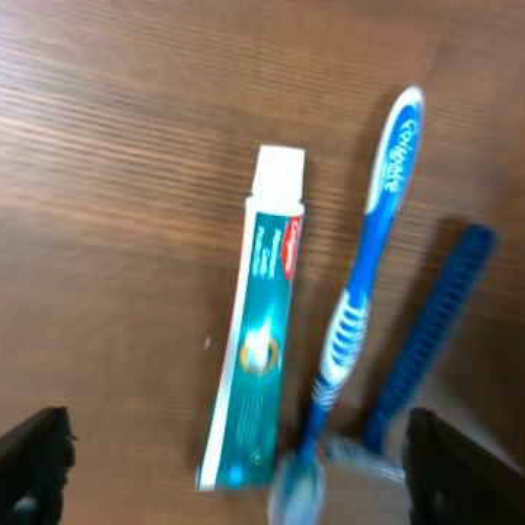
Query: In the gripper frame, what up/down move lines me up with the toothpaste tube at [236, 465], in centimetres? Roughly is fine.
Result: 9 centimeters down
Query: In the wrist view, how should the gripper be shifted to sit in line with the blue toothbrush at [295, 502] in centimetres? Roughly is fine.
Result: 2 centimeters right, then 10 centimeters down
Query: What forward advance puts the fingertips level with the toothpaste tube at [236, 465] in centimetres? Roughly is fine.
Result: 7 centimeters
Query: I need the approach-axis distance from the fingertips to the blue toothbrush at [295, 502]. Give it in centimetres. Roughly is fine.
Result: 6 centimeters
